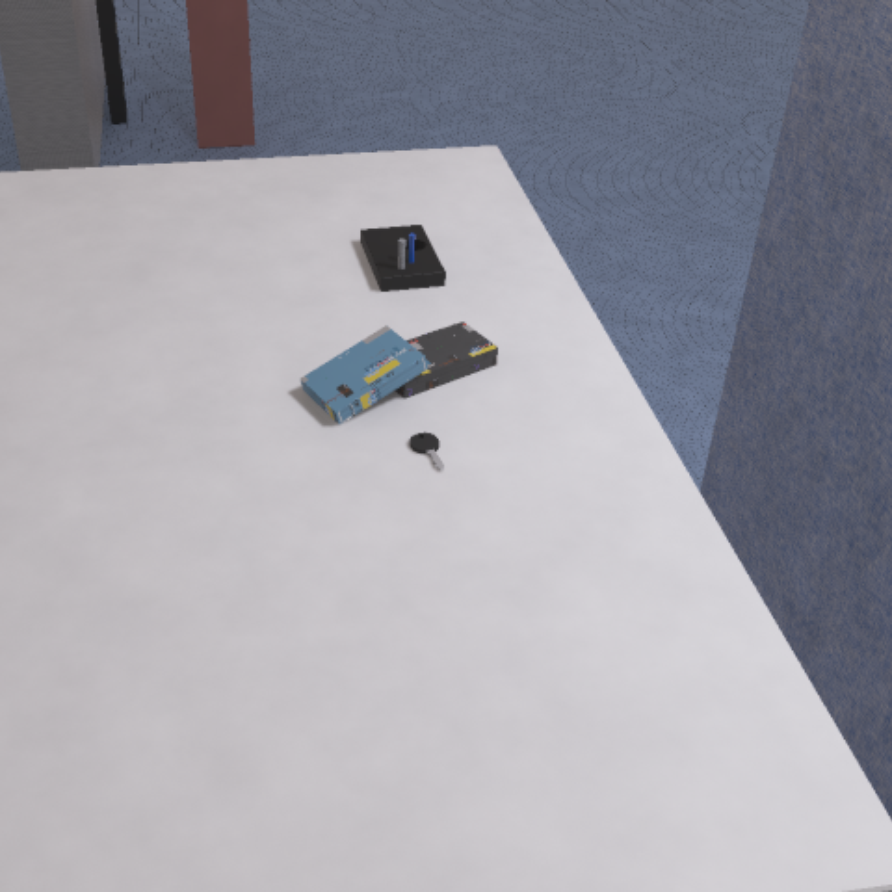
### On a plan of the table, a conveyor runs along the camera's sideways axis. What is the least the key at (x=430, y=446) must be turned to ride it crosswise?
24°

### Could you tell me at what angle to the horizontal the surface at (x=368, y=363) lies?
15°

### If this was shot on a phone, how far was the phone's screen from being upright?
37°

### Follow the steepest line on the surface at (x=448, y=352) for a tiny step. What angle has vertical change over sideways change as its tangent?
0°

